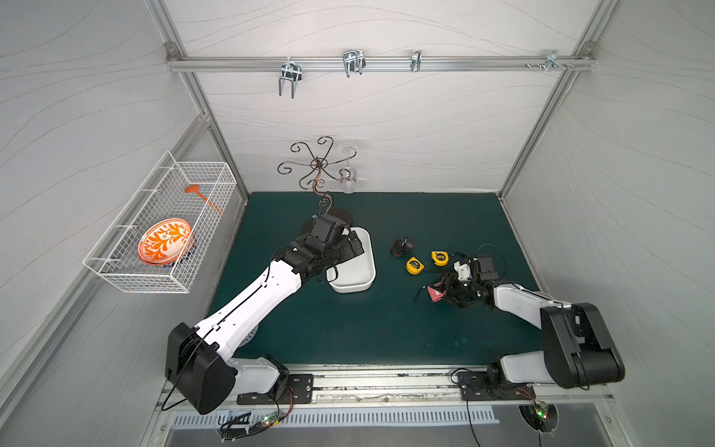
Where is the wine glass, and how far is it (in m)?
(349, 181), 0.981 m
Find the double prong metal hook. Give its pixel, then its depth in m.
(291, 70), 0.795 m
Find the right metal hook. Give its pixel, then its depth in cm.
(552, 54), 78.0 cm
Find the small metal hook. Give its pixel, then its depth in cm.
(415, 62), 80.0 cm
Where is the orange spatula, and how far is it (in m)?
(194, 188), 0.800 m
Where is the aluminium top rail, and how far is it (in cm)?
(278, 63), 79.5 cm
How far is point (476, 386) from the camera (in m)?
0.75
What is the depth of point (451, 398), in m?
0.74
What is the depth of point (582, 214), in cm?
83.6
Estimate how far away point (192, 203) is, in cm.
76.4
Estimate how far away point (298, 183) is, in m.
0.81
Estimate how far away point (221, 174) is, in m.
0.73
